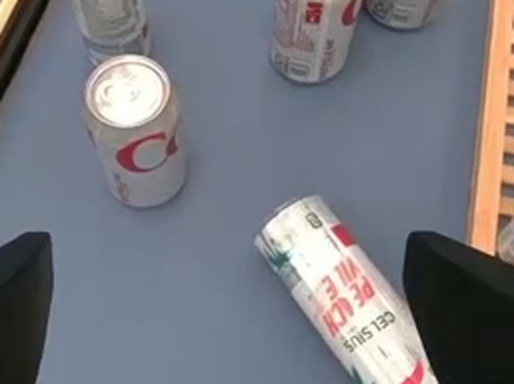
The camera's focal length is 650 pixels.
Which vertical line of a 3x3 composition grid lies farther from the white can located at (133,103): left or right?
right
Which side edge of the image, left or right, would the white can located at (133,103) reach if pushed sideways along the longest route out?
right
